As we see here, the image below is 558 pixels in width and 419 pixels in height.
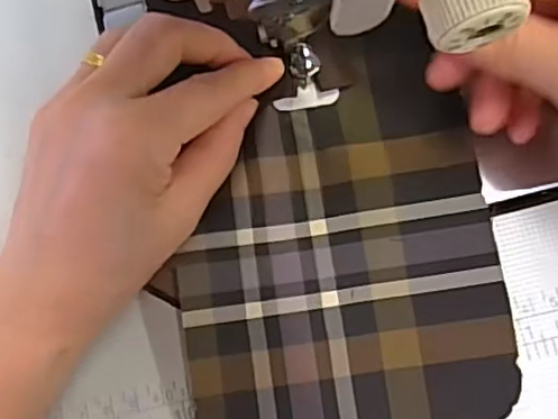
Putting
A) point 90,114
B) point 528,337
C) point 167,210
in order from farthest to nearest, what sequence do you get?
point 528,337 > point 167,210 > point 90,114

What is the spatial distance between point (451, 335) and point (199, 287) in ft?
0.307

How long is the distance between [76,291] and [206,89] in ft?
0.263

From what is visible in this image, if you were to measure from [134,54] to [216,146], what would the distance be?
0.144 feet

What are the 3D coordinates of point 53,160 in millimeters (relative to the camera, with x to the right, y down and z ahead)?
(-73, -16, 217)

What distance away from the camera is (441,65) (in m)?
0.241

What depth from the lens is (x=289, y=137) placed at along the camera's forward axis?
266 millimetres

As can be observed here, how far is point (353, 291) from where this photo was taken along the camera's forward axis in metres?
0.258

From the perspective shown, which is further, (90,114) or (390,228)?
(390,228)

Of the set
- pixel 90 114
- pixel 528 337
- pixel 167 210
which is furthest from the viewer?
pixel 528 337

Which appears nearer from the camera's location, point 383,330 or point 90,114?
point 90,114

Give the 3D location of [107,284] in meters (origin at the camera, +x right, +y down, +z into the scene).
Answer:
(-0.057, 0.025, 0.222)

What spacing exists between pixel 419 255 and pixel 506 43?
0.081 m

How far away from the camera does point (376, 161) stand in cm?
26.3

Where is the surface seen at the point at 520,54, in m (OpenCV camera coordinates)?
(0.073, -0.047, 0.216)

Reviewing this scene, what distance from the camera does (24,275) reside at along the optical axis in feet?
0.721

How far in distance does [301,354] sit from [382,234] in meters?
0.054

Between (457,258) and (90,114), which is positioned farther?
(457,258)

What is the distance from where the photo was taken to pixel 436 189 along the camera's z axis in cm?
26.2

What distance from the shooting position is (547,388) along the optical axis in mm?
250

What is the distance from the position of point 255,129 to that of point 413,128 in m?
0.060

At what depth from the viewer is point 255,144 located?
0.858 ft

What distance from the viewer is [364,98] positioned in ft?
0.883
